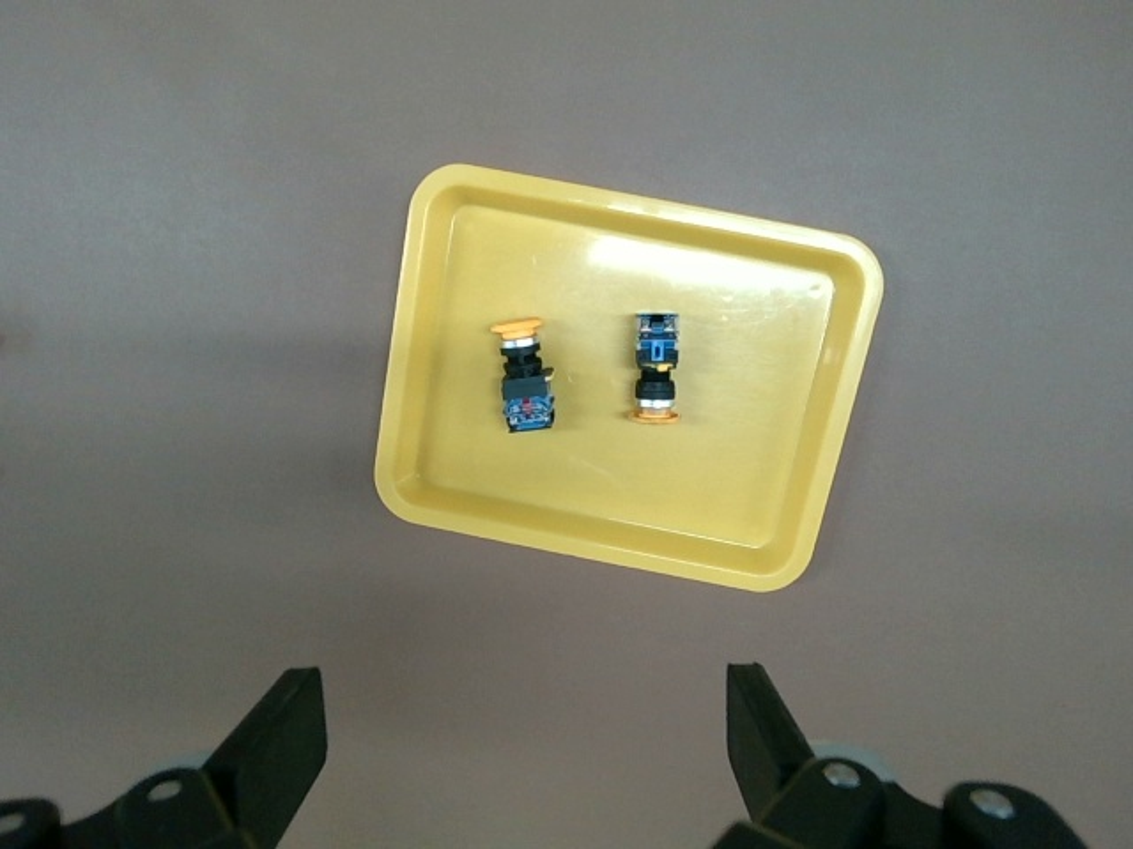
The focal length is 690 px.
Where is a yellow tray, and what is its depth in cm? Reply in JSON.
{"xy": [714, 496], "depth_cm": 52.9}
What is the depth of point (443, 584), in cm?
55.8
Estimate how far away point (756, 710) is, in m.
0.125
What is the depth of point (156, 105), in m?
0.505
